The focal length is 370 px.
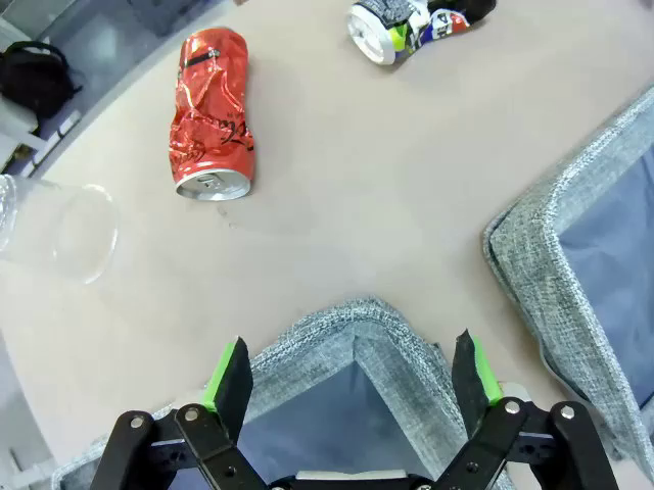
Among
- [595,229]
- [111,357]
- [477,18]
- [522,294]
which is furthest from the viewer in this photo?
[111,357]

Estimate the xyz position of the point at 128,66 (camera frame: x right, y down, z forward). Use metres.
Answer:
(-0.952, -0.864, 1.399)

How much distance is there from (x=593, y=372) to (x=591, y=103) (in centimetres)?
21.0

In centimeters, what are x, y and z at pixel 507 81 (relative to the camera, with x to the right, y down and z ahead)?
(13.3, -13.0, 23.9)

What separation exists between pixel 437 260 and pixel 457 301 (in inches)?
1.16

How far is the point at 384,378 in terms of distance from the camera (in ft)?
0.73

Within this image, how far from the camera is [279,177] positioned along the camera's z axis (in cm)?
25.8

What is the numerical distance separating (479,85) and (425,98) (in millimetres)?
45

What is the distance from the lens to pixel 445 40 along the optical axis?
0.25m

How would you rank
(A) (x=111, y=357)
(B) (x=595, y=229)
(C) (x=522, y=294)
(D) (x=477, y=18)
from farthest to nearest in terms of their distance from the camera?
(A) (x=111, y=357)
(D) (x=477, y=18)
(B) (x=595, y=229)
(C) (x=522, y=294)

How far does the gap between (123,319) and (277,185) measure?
167 millimetres

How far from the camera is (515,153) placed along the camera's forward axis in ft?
0.77

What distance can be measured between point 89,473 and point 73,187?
0.26 metres

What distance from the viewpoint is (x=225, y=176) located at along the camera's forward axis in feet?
0.76

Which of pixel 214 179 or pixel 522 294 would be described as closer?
pixel 522 294

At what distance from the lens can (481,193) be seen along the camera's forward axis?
0.23 metres

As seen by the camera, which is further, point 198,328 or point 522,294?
point 198,328

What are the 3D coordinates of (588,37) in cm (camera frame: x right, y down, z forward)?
(22.7, -19.0, 23.1)

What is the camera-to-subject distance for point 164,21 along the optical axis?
1.40m

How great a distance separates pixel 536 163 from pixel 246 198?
0.21 metres

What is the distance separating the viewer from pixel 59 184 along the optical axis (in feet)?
0.96

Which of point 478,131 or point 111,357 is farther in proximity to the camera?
point 111,357

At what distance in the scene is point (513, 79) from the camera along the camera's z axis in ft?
0.78
